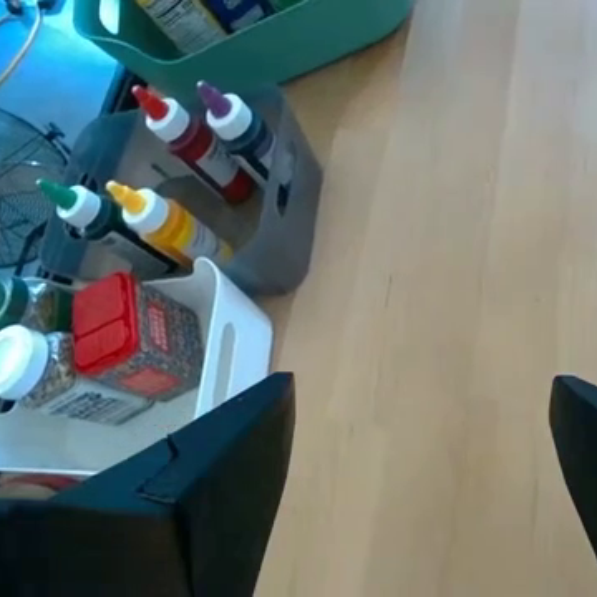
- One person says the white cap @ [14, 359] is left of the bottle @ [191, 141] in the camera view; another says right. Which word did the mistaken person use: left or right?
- Right
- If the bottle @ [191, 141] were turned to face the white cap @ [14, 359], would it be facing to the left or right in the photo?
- Left
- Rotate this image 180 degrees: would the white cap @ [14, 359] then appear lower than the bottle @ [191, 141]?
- No
